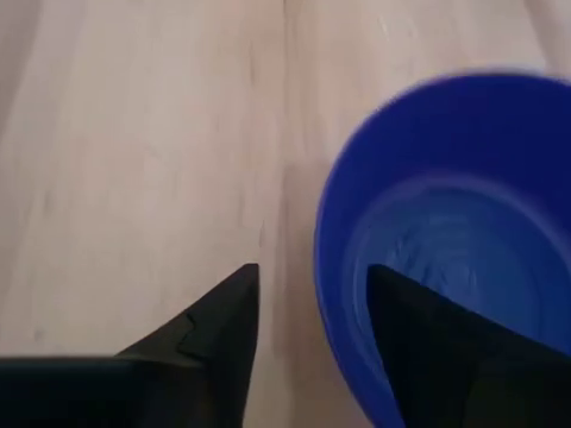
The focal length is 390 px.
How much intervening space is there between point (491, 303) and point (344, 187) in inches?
2.77

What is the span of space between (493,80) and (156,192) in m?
0.122

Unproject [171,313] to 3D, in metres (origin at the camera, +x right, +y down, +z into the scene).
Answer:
(-0.038, 0.033, 0.128)

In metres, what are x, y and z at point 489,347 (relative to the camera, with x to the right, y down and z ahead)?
(0.033, 0.021, 0.061)

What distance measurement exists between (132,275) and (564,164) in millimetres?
153

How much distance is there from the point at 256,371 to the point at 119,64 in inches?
5.46

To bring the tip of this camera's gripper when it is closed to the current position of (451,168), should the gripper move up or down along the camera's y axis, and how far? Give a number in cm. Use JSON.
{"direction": "up", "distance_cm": 3.7}

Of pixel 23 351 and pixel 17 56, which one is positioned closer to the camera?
pixel 23 351

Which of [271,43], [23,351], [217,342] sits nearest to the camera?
[217,342]

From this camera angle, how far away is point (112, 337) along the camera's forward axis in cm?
12.3

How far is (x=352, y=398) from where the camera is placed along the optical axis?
4.88 inches

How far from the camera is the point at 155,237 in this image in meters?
0.137

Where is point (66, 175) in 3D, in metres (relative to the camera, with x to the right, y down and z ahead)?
(-0.083, -0.015, 0.143)

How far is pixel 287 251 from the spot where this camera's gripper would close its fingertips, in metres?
0.033

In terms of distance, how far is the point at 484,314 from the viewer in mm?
133

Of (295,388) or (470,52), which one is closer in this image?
(295,388)

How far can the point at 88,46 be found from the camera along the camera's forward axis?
6.63 inches

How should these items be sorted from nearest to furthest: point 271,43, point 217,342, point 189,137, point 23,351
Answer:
point 217,342, point 23,351, point 189,137, point 271,43

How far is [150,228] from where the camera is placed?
13.8cm

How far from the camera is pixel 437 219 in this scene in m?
0.143

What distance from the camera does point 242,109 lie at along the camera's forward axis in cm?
16.4

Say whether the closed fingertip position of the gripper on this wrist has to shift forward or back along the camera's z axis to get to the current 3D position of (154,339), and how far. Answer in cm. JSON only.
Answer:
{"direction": "back", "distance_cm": 4.5}

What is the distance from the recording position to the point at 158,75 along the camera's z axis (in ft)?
0.546

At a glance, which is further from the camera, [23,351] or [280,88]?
[280,88]

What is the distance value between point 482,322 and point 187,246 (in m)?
0.098

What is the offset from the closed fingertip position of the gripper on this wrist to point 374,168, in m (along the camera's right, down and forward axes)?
(0.020, -0.035, 0.015)
